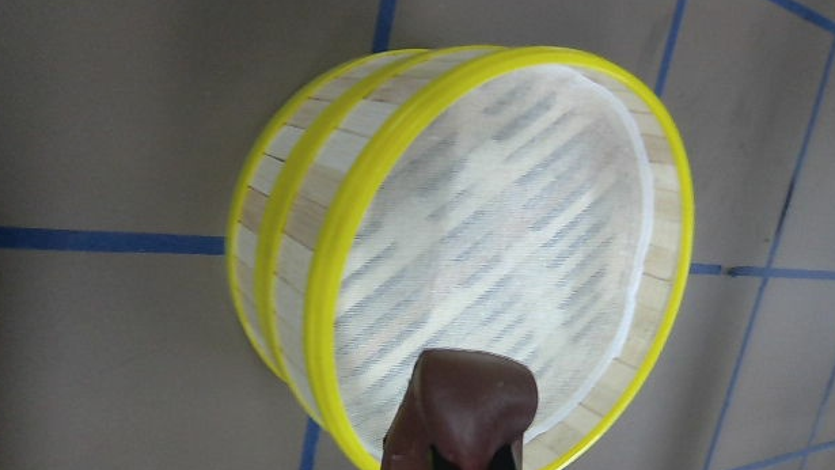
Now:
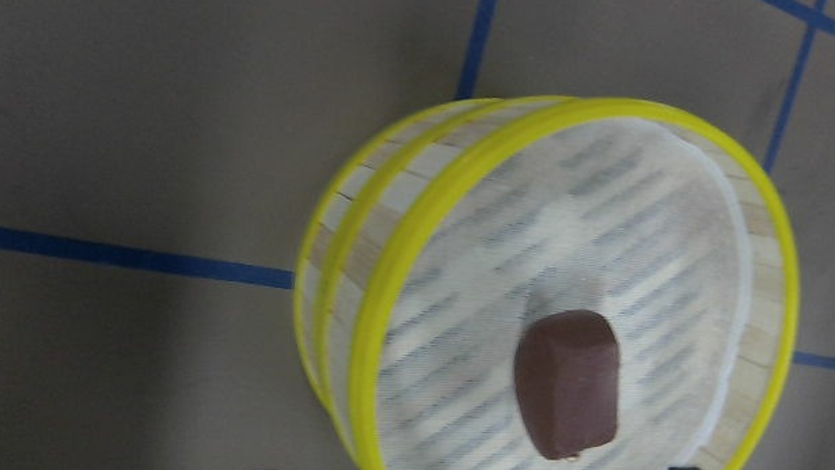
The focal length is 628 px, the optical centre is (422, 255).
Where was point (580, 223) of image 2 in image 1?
[503, 166]
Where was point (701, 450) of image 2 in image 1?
[615, 360]
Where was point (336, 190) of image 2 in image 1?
[263, 152]
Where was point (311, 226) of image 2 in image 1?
[238, 186]
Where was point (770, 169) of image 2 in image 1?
[661, 99]
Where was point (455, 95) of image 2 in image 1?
[372, 48]
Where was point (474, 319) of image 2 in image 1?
[413, 266]
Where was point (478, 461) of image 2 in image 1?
hidden
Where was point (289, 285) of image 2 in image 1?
[222, 251]
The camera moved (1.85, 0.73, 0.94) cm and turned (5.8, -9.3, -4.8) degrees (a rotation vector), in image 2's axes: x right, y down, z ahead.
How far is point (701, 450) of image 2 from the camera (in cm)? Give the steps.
Match in image 1: (615, 360)
Lens distortion: small
With the camera's turn undone = (615, 360) rotated by (-5.8, 9.3, 4.8) degrees = (727, 458)
Disparity in x = 727 - 701 = 26 px
Pixels from centre = 727 - 422 = 305 px
Depth = (focal length * move right - pixels from centre * move ahead) / disparity = (628 * 1.85 - 305 * 0.94) / 26 = (1161.8 - 286.7) / 26 = 875.1 / 26 = 33.7 cm
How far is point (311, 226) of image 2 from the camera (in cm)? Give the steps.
Match in image 1: (238, 186)
Lens distortion: small
With the camera's turn undone = (238, 186) rotated by (-5.8, 9.3, 4.8) degrees = (349, 241)
Disparity in x = 349 - 311 = 38 px
Pixels from centre = 349 - 422 = -73 px
Depth = (focal length * move right - pixels from centre * move ahead) / disparity = (628 * 1.85 - (-73) * 0.94) / 38 = (1161.8 - (-68.62)) / 38 = 1230.42 / 38 = 32.4 cm
